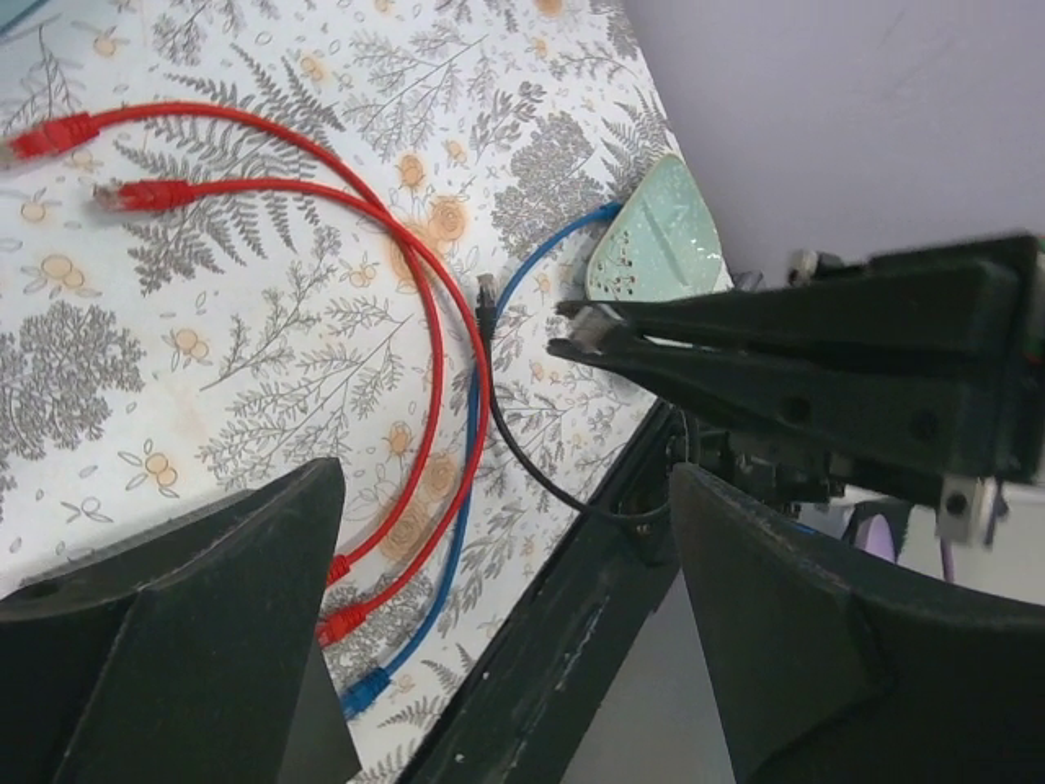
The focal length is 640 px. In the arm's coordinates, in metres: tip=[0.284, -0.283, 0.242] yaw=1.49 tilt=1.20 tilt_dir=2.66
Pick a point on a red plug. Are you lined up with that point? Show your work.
Red plug: pixel (62, 134)
Where the gripper would land if it went straight down: (176, 485)
Gap right in the picture: about -0.063 m
Gap up in the picture: about 0.147 m
Picture right, in the arm's axes = (cos(yaw), sin(yaw)) = (cos(1.49), sin(1.49)) = (0.081, 0.997)
Picture up, in the arm's axes = (-sin(yaw), cos(yaw)) = (-0.997, 0.081)
Move = gap right * picture right + gap up * picture up = -0.063 * (0.081, 0.997) + 0.147 * (-0.997, 0.081) = (-0.152, -0.051) m
Target = tip + move = (0.284, -0.283) + (-0.152, -0.051) = (0.132, -0.334) m
Length of the move = sqrt((-0.152)^2 + (-0.051)^2) = 0.160 m
Lined up (within 0.02 m)? 0.160 >= 0.02, so no
